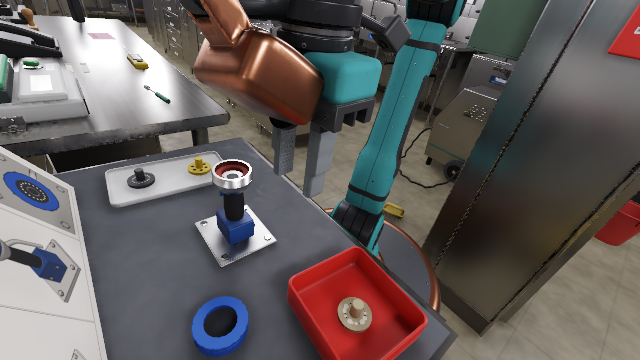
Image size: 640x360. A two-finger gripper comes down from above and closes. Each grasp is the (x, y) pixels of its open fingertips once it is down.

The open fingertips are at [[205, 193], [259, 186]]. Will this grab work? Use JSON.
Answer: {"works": true}

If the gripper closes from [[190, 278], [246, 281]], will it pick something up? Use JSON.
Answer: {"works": false, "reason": "misses"}

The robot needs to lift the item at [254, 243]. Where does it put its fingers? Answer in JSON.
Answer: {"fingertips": [[205, 195], [256, 179]]}

